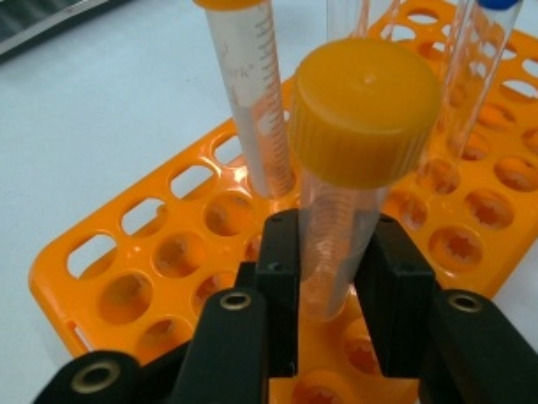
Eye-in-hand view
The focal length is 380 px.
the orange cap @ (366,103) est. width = 1.8cm.
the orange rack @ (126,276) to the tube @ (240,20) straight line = 9.0cm.
